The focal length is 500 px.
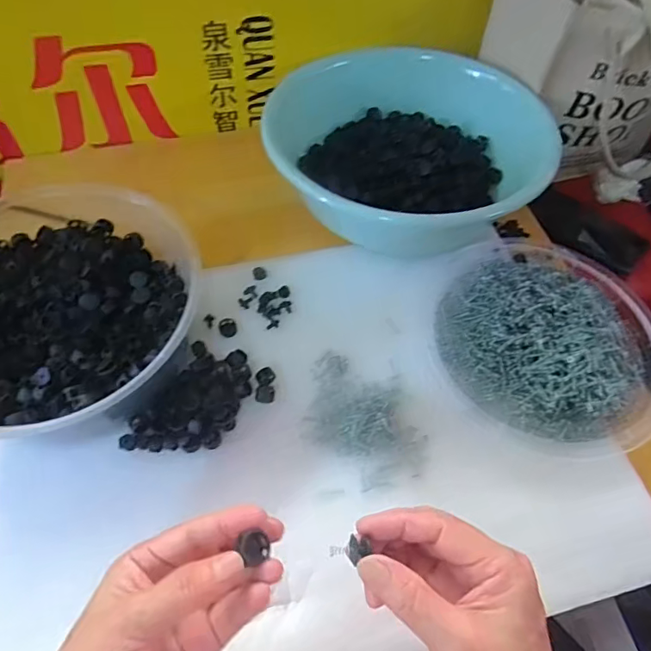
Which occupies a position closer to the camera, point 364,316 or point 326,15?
point 364,316

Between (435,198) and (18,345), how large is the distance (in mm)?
437

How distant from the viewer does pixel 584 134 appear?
61.7cm

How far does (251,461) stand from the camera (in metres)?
0.43

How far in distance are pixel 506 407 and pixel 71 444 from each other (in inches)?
15.05

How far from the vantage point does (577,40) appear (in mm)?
532

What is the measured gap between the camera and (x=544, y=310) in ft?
1.59

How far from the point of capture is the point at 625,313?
52.1cm

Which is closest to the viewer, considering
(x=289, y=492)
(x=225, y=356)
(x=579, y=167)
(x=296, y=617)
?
(x=296, y=617)

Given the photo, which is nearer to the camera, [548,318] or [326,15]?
[548,318]

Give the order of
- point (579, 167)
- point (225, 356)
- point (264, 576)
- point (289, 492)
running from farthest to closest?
point (579, 167)
point (225, 356)
point (289, 492)
point (264, 576)

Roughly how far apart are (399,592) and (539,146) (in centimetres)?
46.6

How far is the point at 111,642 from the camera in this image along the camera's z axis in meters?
0.23

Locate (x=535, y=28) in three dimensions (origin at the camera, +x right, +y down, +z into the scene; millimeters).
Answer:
(235, -333, 558)

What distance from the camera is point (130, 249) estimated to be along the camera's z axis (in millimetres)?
501

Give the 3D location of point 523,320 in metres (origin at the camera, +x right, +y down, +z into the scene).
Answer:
(0.192, -0.005, 0.482)

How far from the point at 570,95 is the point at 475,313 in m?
0.30

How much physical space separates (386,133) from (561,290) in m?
0.29

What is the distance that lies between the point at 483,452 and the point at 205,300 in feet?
1.01

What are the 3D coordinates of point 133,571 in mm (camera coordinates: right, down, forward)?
(-104, 133, 270)

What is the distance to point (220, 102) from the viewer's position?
2.125 feet

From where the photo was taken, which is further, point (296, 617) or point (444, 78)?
point (444, 78)

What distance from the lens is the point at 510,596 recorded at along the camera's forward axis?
0.25 metres
